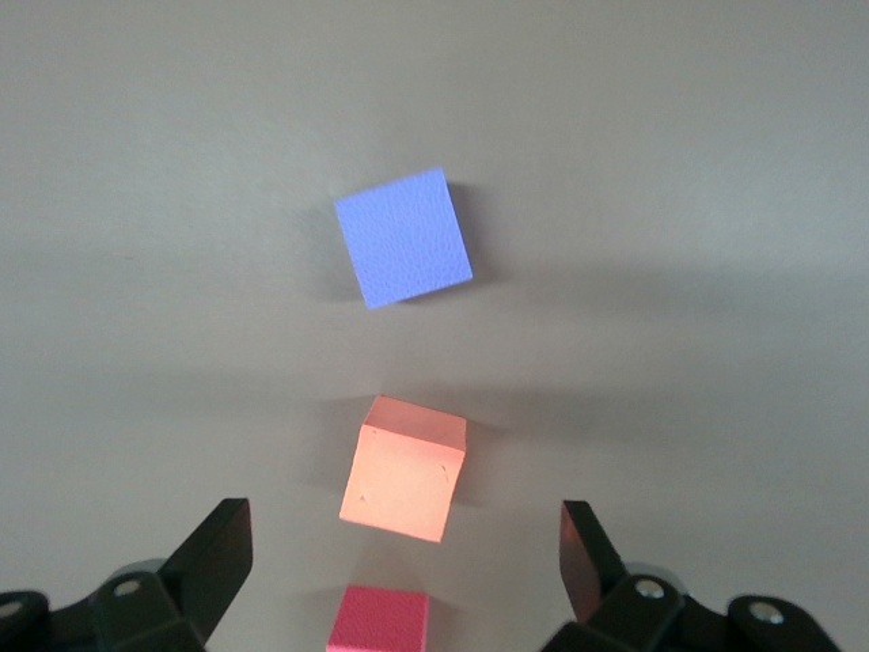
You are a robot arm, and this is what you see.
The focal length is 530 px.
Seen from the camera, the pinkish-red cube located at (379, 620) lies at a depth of 35.4 centimeters.
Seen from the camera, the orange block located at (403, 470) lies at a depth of 30.1 centimeters.
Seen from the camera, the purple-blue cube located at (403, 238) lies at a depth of 28.0 centimeters.
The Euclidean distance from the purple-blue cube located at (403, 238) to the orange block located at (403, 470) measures 13.0 centimeters.
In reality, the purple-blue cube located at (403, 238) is 6.1 centimeters wide.
